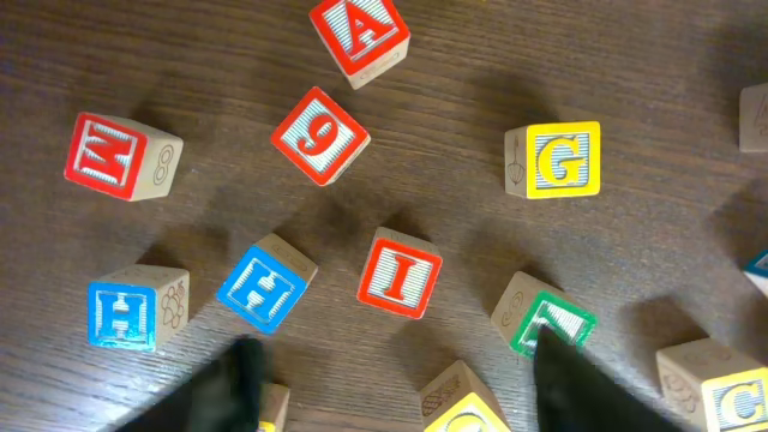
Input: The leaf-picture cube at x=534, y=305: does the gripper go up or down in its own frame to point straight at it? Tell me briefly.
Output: Move down.
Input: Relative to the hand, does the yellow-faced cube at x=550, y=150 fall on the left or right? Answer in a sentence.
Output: With respect to the fingers, the yellow-faced cube at x=550, y=150 is located on the right.
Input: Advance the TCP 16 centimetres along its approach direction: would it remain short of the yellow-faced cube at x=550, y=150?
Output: no
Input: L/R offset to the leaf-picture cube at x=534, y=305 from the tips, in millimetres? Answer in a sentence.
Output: Seen from the wrist camera, the leaf-picture cube at x=534, y=305 is offset from the fingertips by 67 millimetres right.
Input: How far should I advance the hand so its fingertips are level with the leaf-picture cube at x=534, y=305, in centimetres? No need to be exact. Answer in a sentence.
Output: Ignoring sideways offset, the leaf-picture cube at x=534, y=305 is ahead of the fingertips along the approach axis by 7 centimetres.
